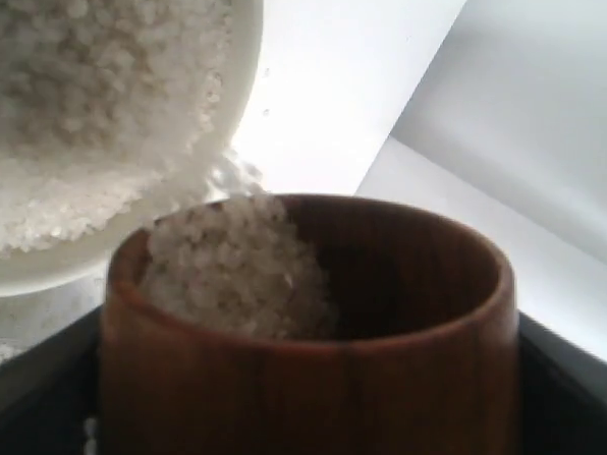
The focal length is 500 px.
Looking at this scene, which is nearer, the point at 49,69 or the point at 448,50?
the point at 49,69

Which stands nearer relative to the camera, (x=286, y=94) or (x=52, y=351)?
(x=52, y=351)

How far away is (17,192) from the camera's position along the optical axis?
0.14 m

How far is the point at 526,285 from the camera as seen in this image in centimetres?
39.9

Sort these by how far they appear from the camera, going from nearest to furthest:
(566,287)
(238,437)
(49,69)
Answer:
(238,437), (49,69), (566,287)

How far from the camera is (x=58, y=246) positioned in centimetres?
15.2

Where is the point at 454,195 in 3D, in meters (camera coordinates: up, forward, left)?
(0.027, 0.431, -0.129)

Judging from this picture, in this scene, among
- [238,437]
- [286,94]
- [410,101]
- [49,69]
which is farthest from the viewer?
[410,101]

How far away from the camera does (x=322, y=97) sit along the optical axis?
0.33 m

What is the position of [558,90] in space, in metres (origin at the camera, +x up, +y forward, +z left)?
(0.117, 0.428, -0.216)

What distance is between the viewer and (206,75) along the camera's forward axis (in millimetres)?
168

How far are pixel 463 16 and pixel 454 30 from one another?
0.048 feet

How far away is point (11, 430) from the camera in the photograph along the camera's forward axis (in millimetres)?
69

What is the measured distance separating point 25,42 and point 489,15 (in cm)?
44.1

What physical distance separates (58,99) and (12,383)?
9.0 cm

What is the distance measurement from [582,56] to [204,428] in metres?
0.47

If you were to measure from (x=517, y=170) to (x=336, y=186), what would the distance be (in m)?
0.15

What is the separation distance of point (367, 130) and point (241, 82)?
25.0cm

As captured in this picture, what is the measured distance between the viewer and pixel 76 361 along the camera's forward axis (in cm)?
8.3

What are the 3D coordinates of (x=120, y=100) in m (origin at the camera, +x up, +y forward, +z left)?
(0.039, 0.153, 0.056)

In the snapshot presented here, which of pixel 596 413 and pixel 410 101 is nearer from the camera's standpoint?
pixel 596 413

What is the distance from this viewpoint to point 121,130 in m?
0.16

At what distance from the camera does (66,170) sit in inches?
5.88
